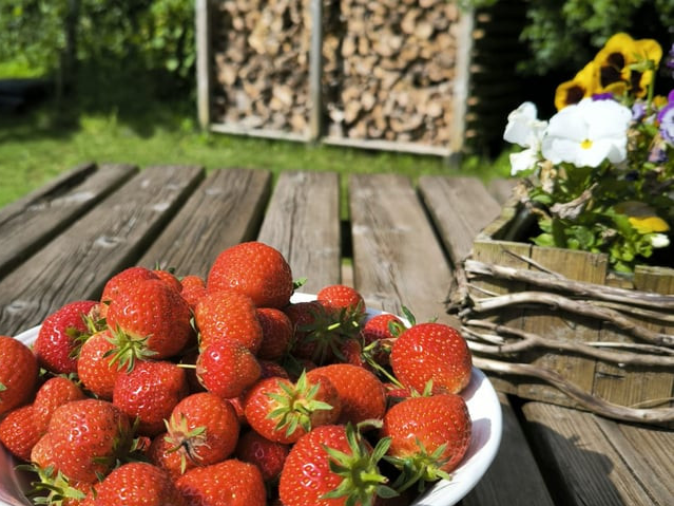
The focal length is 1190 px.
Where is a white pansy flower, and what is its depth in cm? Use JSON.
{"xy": [588, 133], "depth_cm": 63.4}
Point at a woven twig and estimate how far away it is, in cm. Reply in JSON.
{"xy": [566, 307], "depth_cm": 64.3}
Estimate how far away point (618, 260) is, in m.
0.67
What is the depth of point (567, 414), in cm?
65.5
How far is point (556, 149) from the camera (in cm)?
64.2
